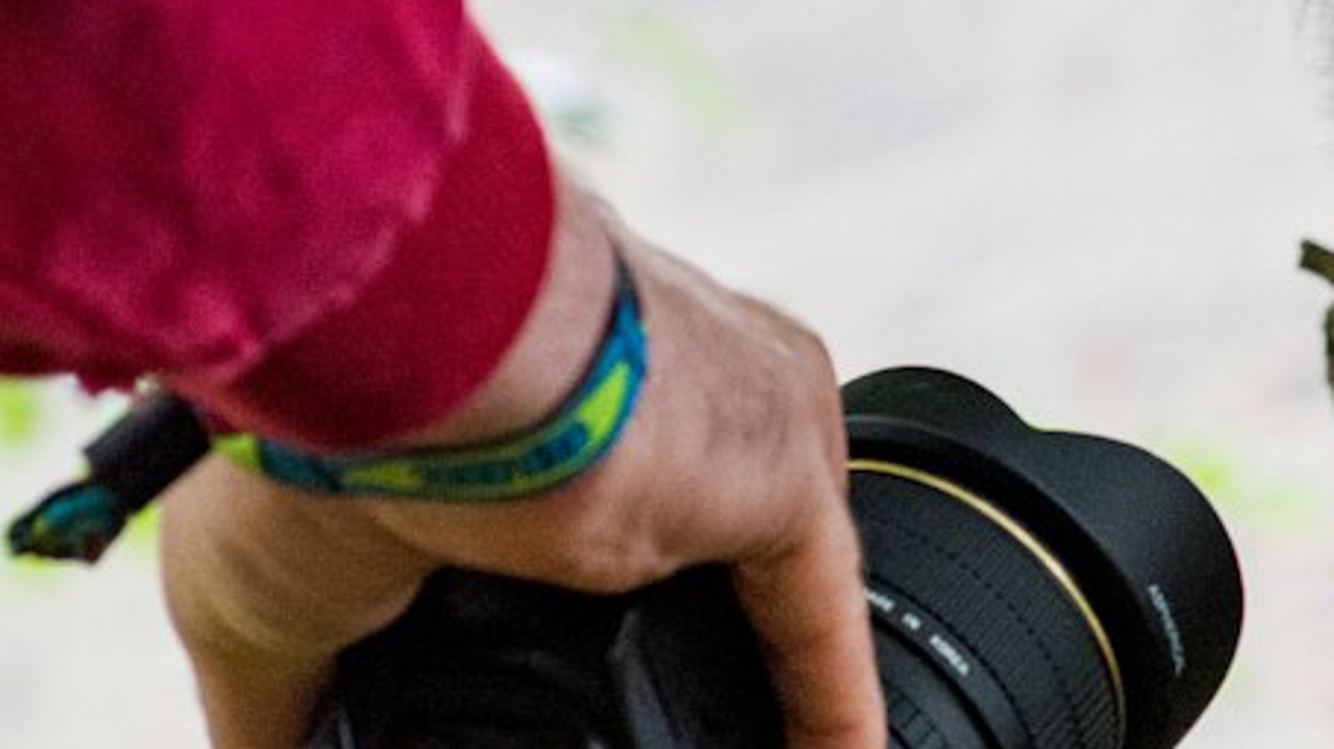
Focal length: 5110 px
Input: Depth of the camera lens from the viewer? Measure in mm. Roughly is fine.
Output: About 921mm.
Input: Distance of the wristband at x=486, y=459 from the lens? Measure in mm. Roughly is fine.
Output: About 751mm.
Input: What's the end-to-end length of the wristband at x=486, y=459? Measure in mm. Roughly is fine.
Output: About 62mm.
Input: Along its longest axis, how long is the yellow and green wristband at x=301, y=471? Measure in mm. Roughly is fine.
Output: About 95mm.
